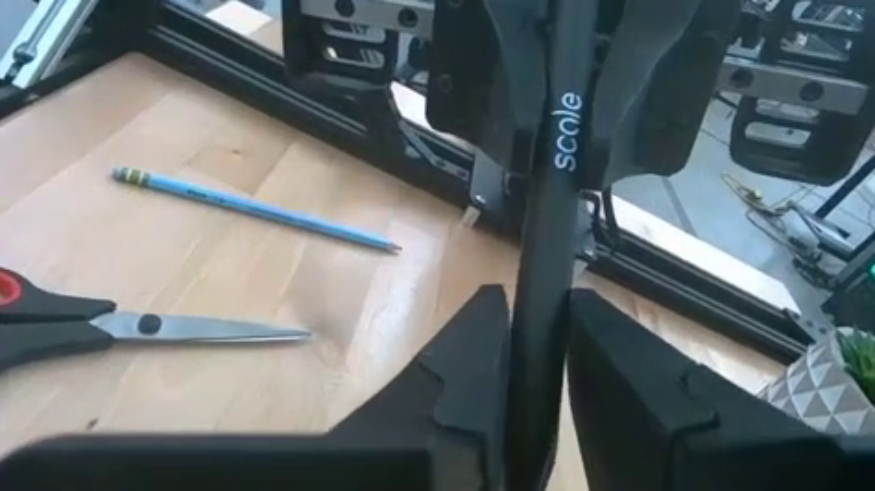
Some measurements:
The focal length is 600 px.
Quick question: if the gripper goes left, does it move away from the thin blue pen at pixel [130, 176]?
no

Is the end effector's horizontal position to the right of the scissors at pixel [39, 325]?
yes

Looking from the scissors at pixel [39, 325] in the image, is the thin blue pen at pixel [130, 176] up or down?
up

